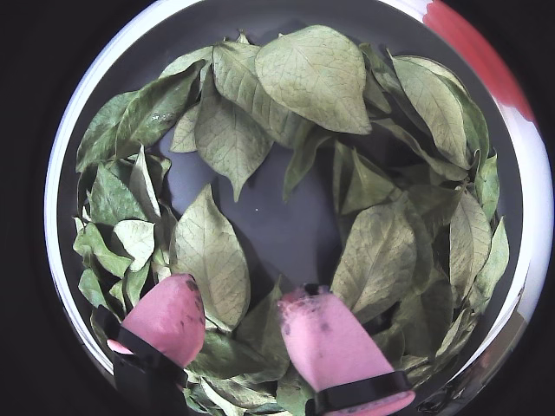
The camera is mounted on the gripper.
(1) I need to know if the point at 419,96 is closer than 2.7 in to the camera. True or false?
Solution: false
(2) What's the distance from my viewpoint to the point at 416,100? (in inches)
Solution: 5.0 in
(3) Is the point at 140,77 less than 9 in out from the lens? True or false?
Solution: true
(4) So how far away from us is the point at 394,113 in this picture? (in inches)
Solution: 4.9 in
